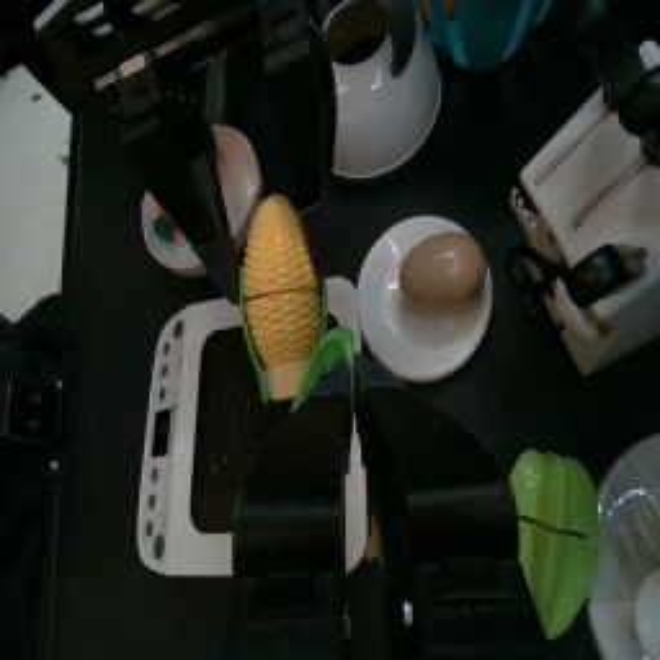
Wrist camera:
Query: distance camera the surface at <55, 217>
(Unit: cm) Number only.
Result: 154.8
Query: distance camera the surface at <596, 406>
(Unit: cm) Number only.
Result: 25.1
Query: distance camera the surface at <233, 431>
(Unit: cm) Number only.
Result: 28.3
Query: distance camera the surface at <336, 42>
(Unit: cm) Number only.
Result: 31.7
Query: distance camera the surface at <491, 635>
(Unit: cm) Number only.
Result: 6.5
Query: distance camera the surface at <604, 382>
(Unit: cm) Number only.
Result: 25.3
